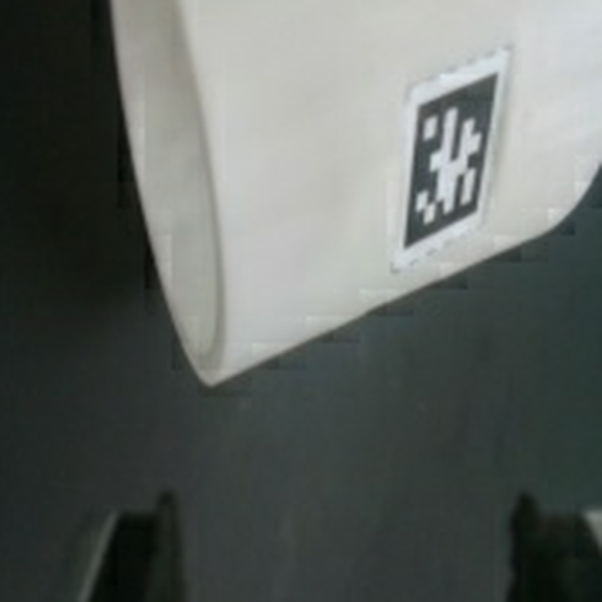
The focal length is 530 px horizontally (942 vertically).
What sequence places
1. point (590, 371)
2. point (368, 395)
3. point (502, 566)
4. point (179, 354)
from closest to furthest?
point (179, 354), point (368, 395), point (502, 566), point (590, 371)

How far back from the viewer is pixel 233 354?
102 mm

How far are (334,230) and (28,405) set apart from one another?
3.11 inches

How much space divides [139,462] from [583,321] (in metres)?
0.26

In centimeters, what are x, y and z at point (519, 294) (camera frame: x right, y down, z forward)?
(10.6, -0.2, 25.7)

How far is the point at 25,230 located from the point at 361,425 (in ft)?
0.38

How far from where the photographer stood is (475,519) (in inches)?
9.50

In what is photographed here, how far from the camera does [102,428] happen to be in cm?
13.9

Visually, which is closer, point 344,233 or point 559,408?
point 344,233

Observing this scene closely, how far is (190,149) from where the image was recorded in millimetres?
135

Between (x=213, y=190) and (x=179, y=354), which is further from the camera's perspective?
(x=179, y=354)

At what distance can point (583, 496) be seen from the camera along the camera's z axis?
306 millimetres

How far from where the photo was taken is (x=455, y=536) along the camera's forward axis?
0.764 feet

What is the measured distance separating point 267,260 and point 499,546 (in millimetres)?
201

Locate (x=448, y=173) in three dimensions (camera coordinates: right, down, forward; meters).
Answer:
(0.031, -0.015, 0.109)

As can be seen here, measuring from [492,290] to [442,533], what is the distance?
6.7 centimetres

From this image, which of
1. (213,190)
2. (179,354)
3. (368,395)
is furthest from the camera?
(368,395)

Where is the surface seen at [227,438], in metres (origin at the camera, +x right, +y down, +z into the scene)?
(-0.022, 0.023, 0.161)

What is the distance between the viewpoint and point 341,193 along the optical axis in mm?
98

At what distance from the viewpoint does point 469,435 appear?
236 millimetres

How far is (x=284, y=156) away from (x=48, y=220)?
6.9cm

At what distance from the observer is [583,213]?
0.963 ft

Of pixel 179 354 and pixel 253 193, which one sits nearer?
pixel 253 193
